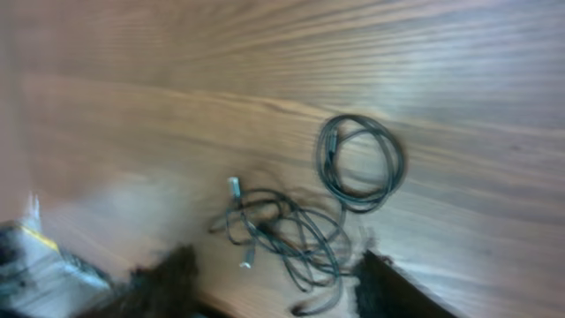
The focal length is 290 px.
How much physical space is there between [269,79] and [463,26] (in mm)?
216

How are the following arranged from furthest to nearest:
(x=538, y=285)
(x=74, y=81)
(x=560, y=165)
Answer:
(x=74, y=81), (x=538, y=285), (x=560, y=165)

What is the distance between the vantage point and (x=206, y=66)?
0.417 meters

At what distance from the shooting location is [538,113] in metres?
0.254

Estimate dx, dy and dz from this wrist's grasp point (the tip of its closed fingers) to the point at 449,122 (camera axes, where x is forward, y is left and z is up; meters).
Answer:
(0.193, -0.171, 0.070)

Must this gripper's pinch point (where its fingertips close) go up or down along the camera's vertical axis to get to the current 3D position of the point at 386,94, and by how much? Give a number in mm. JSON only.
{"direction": "up", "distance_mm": 103}

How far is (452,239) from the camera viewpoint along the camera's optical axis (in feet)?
1.001

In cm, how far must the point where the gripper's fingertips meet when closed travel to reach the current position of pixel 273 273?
36.0

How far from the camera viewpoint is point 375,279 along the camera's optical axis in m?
0.081

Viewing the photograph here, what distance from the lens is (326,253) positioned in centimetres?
37.9

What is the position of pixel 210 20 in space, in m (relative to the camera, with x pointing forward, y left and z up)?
(0.400, 0.097, 0.192)

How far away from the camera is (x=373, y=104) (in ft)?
1.045

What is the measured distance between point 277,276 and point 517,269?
28.7 cm

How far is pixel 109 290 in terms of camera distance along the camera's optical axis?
2.161 ft

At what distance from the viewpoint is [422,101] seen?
29.5 centimetres

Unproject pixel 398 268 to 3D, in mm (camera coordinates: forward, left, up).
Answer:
(338, -140, -131)

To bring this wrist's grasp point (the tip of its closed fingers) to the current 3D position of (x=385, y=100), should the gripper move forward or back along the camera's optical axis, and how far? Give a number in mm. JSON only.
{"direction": "forward", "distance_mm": 217}

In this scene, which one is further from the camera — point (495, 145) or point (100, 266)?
point (100, 266)

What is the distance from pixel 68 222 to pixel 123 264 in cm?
20.9

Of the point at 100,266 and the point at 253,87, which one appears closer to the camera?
the point at 253,87

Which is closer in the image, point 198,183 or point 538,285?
point 538,285

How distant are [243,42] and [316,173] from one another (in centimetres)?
19.9

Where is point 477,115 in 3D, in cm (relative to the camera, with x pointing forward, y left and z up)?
(27.6, -19.1, 4.1)

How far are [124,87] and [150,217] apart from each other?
0.800ft

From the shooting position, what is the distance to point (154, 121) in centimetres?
48.9

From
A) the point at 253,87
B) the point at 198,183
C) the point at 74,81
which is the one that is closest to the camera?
the point at 253,87

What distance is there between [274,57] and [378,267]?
0.326 m
